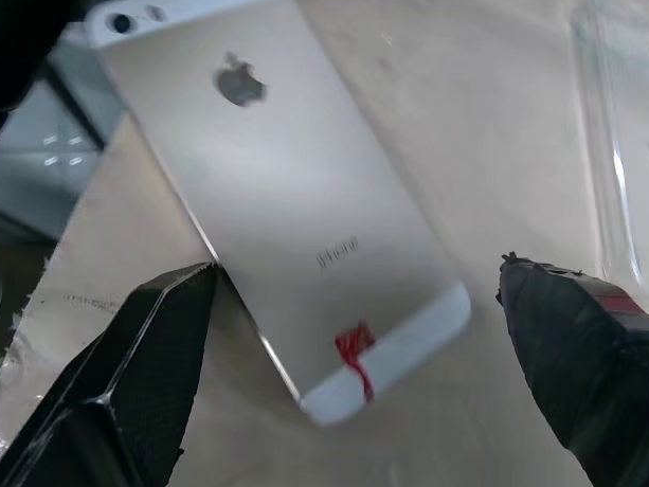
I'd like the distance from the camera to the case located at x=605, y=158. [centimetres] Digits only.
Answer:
15.3
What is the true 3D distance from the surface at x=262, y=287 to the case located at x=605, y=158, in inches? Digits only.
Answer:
5.4
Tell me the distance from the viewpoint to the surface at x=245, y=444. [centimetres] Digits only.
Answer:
9.2
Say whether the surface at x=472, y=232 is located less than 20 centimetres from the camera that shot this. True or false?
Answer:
True
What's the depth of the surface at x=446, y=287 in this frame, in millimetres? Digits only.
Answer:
115
